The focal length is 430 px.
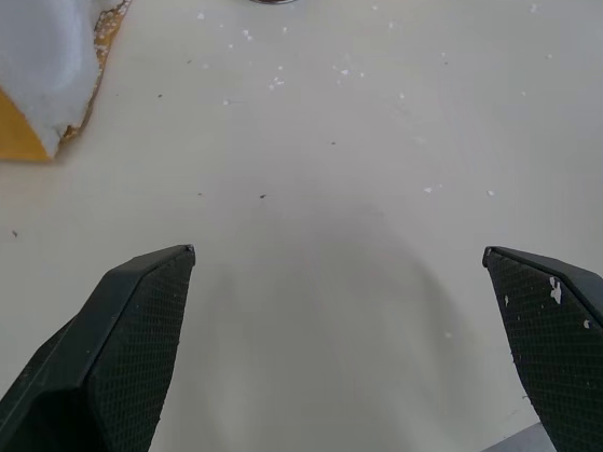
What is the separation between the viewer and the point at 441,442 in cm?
13.2

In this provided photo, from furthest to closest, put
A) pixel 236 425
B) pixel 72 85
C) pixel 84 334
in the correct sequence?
pixel 72 85
pixel 236 425
pixel 84 334

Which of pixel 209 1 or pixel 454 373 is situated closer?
pixel 454 373

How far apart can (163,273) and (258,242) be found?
0.244 ft

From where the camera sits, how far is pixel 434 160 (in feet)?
0.60

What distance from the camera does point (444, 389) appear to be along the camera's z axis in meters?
0.14

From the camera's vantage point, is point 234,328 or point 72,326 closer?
point 72,326

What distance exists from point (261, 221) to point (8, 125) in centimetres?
10.0

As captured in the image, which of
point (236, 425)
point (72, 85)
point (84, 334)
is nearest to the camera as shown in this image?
point (84, 334)

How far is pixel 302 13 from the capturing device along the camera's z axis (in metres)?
0.23

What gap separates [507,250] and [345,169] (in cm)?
9.2

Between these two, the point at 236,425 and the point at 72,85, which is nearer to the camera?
the point at 236,425

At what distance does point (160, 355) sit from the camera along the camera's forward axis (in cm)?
8.0

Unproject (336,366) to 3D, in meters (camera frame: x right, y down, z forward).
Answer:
(0.011, 0.046, 0.140)

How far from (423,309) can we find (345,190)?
0.180 ft

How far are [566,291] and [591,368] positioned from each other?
0.042ft

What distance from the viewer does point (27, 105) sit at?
0.503 ft

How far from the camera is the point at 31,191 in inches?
6.49

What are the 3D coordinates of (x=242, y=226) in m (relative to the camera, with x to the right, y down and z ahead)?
(-0.022, 0.000, 0.161)

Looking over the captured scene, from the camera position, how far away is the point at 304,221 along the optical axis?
0.16m

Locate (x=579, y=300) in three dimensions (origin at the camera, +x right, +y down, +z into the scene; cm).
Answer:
(4.6, 1.2, 7.0)

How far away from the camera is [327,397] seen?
0.444 ft

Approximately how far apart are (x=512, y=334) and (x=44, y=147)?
17.2 cm
